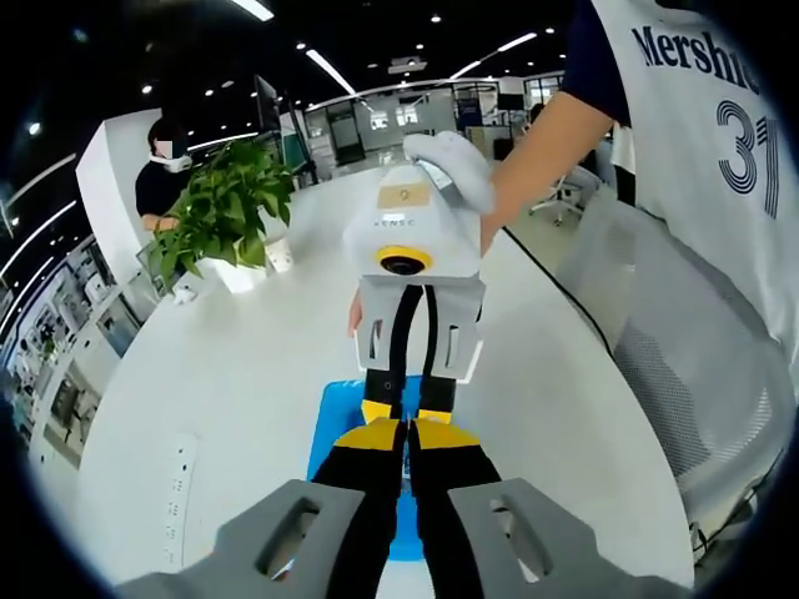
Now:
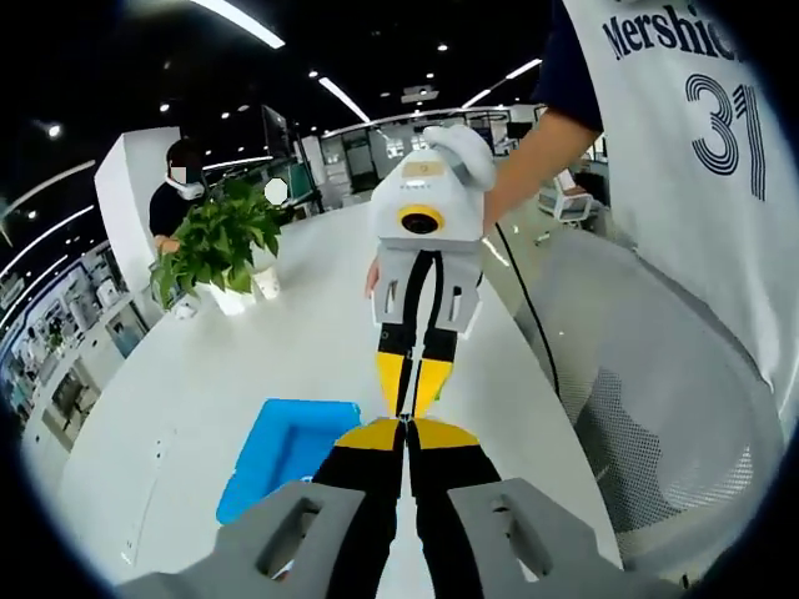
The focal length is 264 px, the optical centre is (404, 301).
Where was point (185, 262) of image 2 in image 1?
[187, 238]
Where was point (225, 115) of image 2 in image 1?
[209, 92]
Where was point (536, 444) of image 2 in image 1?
[600, 400]
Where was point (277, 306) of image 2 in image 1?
[289, 281]
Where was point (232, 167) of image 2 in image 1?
[216, 146]
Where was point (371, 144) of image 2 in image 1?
[356, 116]
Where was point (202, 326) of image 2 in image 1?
[205, 309]
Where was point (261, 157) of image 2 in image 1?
[246, 134]
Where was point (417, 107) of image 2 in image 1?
[404, 78]
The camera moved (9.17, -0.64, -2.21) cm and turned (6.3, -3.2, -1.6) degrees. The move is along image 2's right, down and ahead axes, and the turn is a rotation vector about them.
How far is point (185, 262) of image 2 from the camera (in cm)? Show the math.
In image 1: (187, 238)
Lens distortion: too large to triangulate
Depth by eye ~ 45.2 cm
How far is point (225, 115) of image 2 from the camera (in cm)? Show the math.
In image 1: (209, 92)
Lens distortion: too large to triangulate
Depth by eye ~ 259.3 cm
